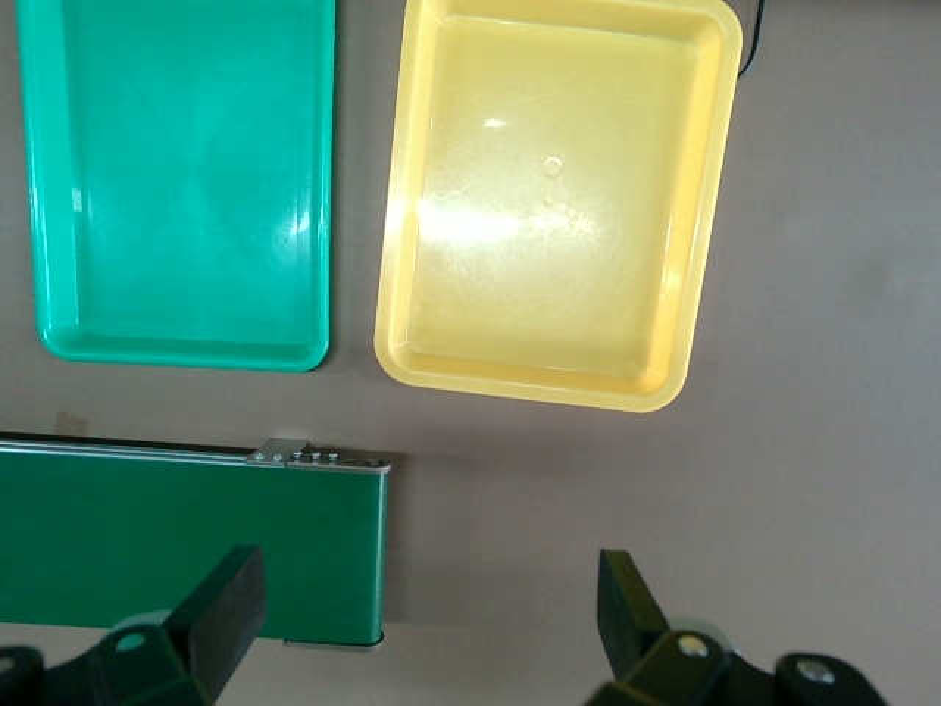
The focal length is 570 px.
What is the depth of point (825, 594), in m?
0.535
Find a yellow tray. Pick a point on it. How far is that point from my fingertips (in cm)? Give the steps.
Where the fingertips would meet: pixel (437, 562), depth: about 16.4 cm
Yellow tray: pixel (563, 124), depth: about 47.7 cm
Forward = object depth - fingertip depth = 47.7 - 16.4 = 31.3 cm
Right of the fingertips: about 8.6 cm
Down from the fingertips: about -25.4 cm
Distance = sqrt(forward^2 + right^2 + down^2) = sqrt(31.3^2 + 8.6^2 + (-25.4)^2) = 41.2 cm
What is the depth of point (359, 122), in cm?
48.1
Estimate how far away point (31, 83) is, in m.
0.460
